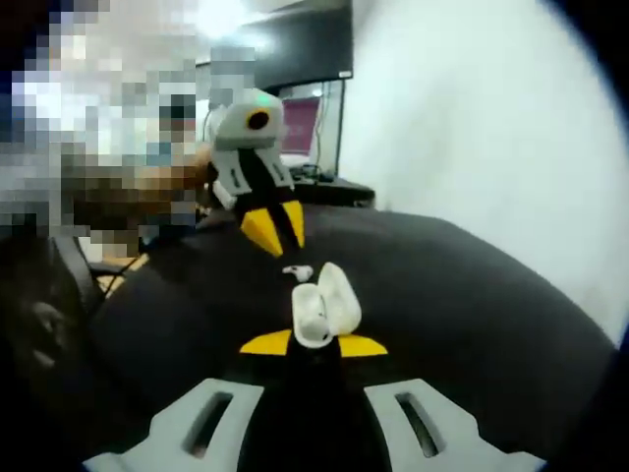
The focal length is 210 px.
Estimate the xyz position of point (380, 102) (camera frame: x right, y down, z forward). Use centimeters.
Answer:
(42.1, -85.9, 107.1)

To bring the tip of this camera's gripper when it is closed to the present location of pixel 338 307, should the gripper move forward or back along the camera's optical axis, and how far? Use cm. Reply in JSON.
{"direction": "back", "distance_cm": 2.3}

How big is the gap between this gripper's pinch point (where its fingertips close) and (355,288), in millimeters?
82

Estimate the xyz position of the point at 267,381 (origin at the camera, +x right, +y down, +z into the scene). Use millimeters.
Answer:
(-18, 54, 64)

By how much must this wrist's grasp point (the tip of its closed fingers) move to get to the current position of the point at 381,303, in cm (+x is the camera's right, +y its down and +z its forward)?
(5.2, 0.6, 5.4)

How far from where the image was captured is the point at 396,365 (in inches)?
2.85

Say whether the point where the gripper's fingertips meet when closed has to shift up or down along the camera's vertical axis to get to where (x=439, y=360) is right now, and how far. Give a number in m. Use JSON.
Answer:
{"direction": "down", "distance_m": 0.034}

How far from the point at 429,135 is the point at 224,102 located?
2.591 ft

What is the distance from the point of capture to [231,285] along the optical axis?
18.8 centimetres

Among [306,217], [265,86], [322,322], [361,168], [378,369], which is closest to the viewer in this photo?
[378,369]

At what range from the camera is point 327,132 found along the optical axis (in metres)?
2.12

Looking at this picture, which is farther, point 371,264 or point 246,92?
point 371,264

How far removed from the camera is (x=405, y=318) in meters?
0.16

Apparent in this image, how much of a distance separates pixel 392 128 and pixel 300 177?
67.3cm

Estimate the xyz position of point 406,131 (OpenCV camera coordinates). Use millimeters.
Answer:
(437, -508, 828)

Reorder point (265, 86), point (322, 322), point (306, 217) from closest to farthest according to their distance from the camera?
point (322, 322) → point (306, 217) → point (265, 86)

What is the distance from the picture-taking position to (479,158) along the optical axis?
16.83 inches

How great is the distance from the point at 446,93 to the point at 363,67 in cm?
122.6

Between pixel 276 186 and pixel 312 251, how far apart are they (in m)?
0.11

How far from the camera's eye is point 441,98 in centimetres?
53.5

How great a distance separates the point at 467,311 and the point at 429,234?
0.29 meters

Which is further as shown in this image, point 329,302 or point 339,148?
point 339,148

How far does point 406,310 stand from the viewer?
172 mm

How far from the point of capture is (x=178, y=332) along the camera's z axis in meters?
0.12

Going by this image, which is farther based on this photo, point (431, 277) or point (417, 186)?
point (417, 186)

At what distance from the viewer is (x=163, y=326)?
11.9 cm

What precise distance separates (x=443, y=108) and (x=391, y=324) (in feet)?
2.56
